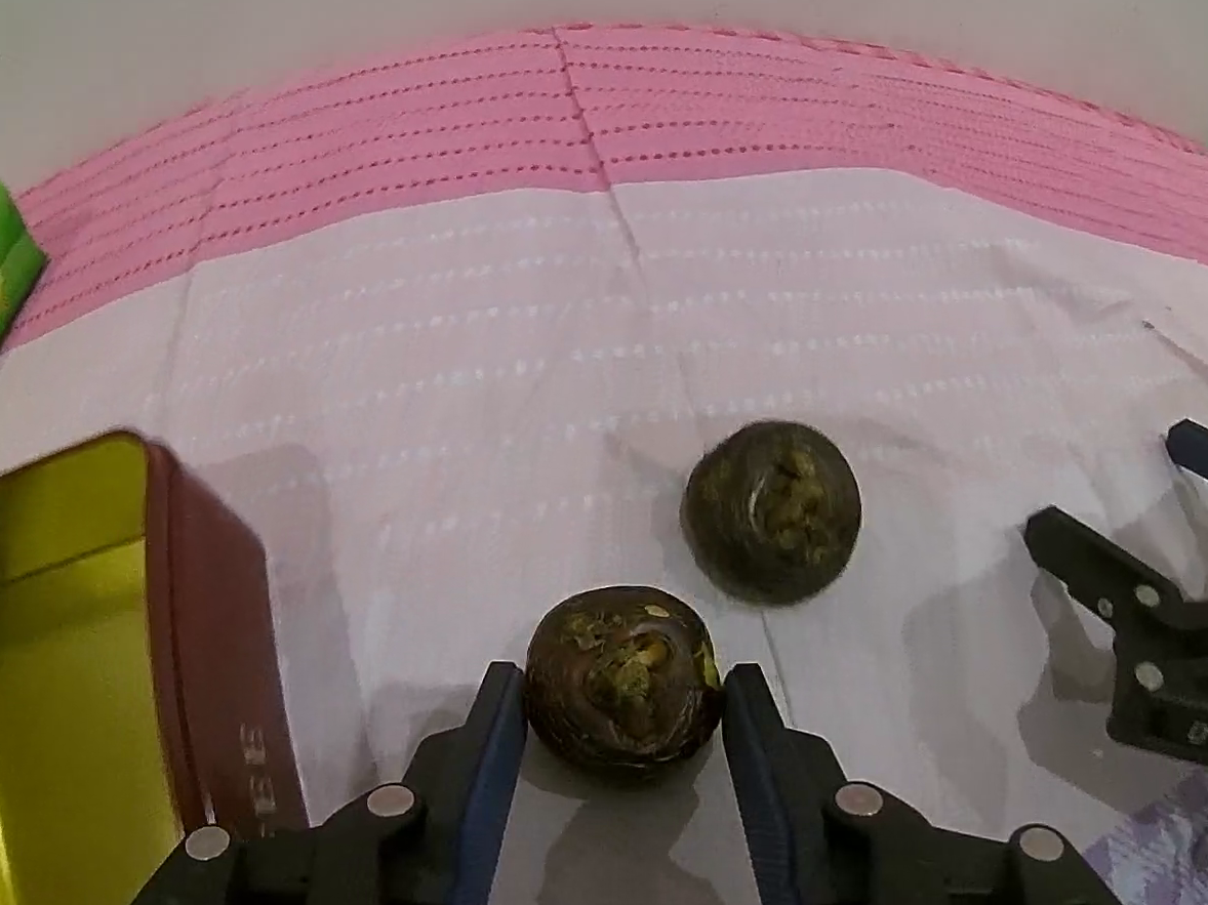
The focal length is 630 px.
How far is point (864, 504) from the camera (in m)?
0.160
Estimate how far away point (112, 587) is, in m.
0.131
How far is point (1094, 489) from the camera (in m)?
0.168
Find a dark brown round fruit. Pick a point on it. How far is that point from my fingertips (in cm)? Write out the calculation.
Where the fingertips would meet: at (624, 686), depth ≈ 13.1 cm
Dark brown round fruit: at (620, 690), depth ≈ 10.7 cm
Forward = object depth − fingertip depth = 10.7 − 13.1 = -2.4 cm
Right of the fingertips ≈ -0.1 cm
Down from the fingertips ≈ -0.5 cm
Total distance = √(forward² + right² + down²) = √((-2.4)² + (-0.1)² + (-0.5)²) = 2.5 cm
